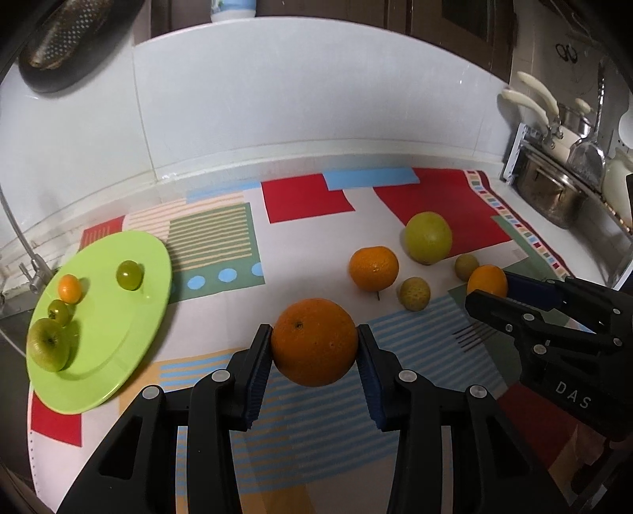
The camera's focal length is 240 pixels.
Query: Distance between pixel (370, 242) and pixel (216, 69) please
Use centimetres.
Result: 27.7 centimetres
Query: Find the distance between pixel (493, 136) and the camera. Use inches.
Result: 14.5 inches
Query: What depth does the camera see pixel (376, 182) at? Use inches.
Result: 13.0 inches
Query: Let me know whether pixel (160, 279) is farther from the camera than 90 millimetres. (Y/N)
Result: Y
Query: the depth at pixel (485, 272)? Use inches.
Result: 5.2 inches
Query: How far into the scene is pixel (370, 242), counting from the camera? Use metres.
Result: 0.249 metres
